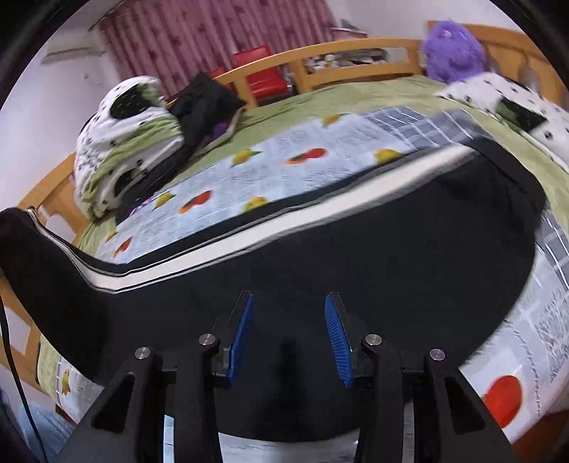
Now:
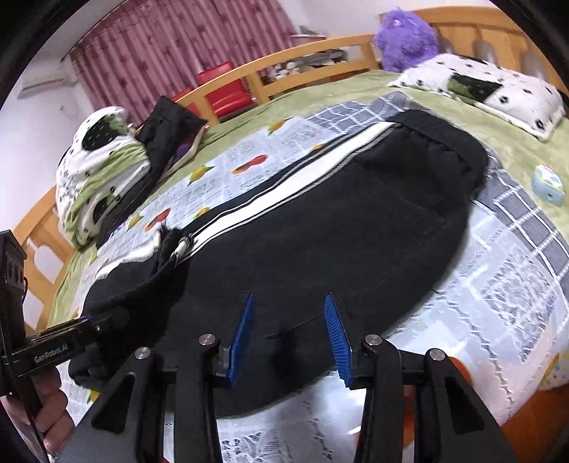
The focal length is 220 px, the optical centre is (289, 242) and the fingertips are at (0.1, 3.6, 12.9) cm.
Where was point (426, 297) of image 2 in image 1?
[499, 325]
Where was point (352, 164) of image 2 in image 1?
[433, 182]
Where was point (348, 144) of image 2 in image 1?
[427, 160]
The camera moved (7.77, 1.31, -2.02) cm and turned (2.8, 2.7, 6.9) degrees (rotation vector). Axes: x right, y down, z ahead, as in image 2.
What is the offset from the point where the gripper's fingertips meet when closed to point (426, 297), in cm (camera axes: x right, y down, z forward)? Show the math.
In image 1: (499, 325)
Lens distortion: too large to triangulate
Depth ≈ 13.3 cm
Right of the camera ≈ 9.9 cm
Down from the camera ≈ 4.0 cm
From the fingertips = (right, down, depth) - fingertips = (9.9, 4.0, 13.3) - (0.1, 3.6, 12.9) = (9.8, 0.4, 0.4) cm
Between the fingers? no
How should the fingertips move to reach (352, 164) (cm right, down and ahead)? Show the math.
In image 1: (433, 182)
Lens distortion: too large to triangulate
Depth ≈ 24.6 cm
Right of the camera ≈ 7.7 cm
Down from the camera ≈ -9.5 cm
From the fingertips = (right, down, depth) - fingertips = (7.7, -9.5, 24.6) - (0.1, 3.6, 12.9) = (7.6, -13.1, 11.7) cm
Between the fingers? no
